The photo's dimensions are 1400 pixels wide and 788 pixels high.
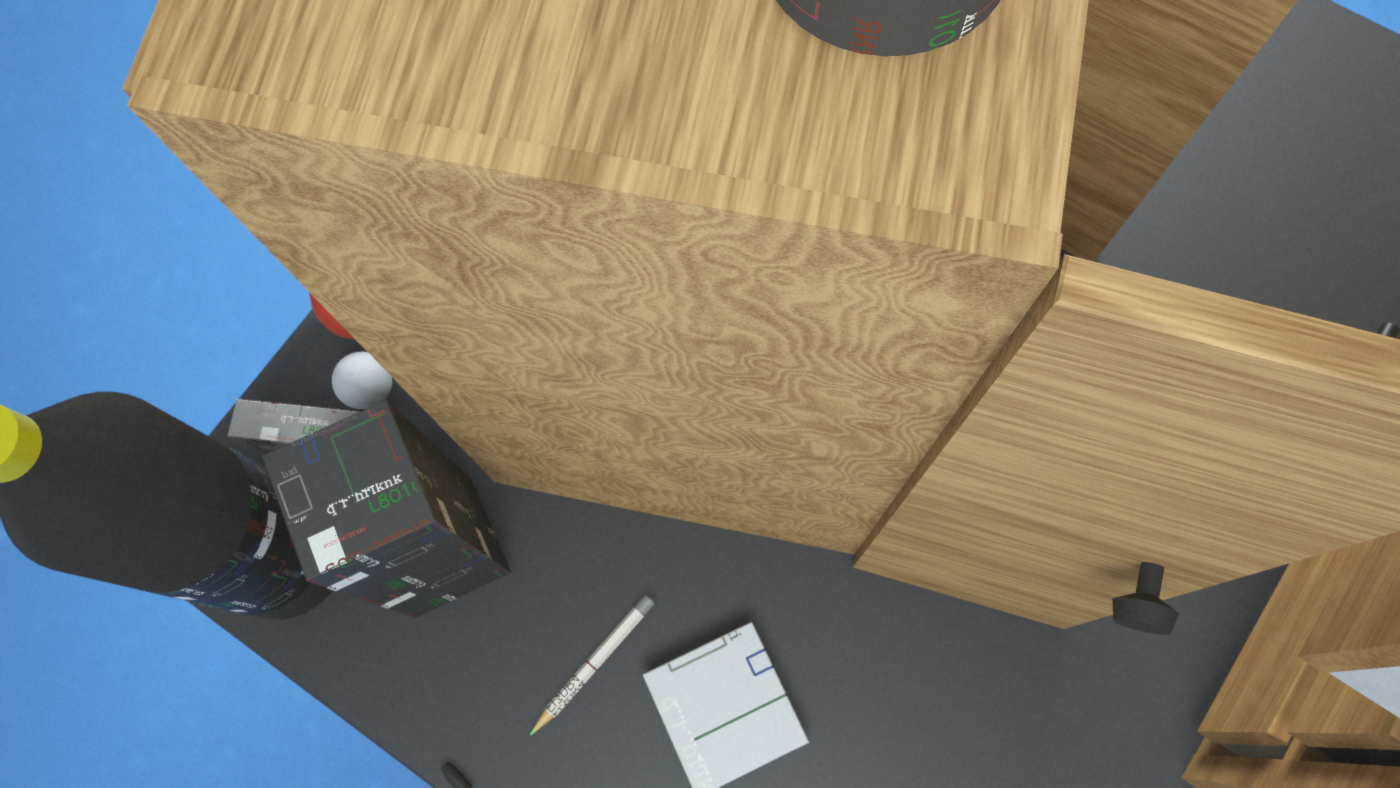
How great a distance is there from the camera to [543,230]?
0.316 m

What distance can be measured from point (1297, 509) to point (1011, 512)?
5.04 inches

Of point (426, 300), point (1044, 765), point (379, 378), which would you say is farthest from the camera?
point (379, 378)

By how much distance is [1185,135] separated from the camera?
61.1cm

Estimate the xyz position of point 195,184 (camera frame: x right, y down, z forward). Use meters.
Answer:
(-0.815, -0.339, 1.756)

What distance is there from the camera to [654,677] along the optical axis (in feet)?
2.225

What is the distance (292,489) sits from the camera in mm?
550

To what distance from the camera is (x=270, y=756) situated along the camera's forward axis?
149.4 centimetres

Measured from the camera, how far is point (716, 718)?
0.670 metres

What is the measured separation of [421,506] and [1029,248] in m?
0.363

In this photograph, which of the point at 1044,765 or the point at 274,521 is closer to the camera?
the point at 274,521

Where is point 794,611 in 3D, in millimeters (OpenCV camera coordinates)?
(62, 143, 717)

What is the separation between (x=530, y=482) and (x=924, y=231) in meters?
0.485

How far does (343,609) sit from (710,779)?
0.269 meters

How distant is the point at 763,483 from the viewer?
1.892 feet

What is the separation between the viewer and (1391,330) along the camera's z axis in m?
0.688

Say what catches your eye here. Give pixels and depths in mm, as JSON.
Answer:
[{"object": "ball", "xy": [361, 381], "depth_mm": 732}]

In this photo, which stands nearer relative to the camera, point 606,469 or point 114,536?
point 114,536
